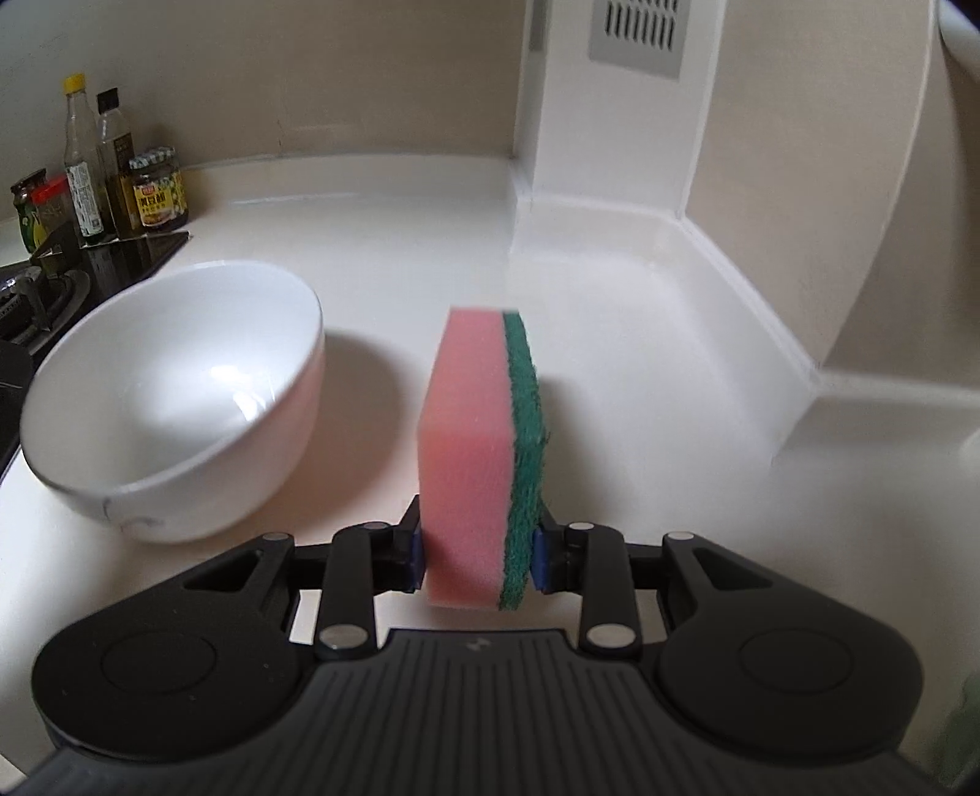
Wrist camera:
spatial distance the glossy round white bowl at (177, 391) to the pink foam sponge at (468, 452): 21 cm
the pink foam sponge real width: 3 cm
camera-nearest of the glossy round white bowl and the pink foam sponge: The pink foam sponge
